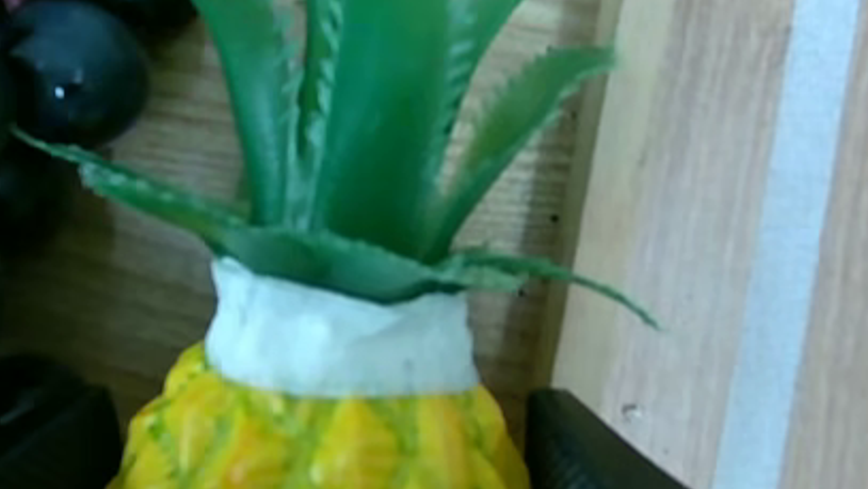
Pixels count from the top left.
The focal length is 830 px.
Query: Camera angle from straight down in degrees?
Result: 4 deg
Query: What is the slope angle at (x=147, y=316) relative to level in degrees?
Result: 1 deg
